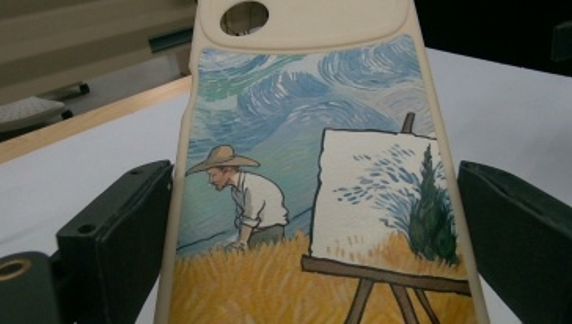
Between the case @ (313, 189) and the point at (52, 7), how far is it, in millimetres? approx 1416 mm
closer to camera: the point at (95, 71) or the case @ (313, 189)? The case @ (313, 189) is closer to the camera.
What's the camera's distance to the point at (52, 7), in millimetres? The depth is 1123 mm.
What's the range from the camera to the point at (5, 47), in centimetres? Close to 109.1 cm.
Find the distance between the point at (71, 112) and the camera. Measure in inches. Around 67.3 in.
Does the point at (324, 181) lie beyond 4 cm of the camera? Yes
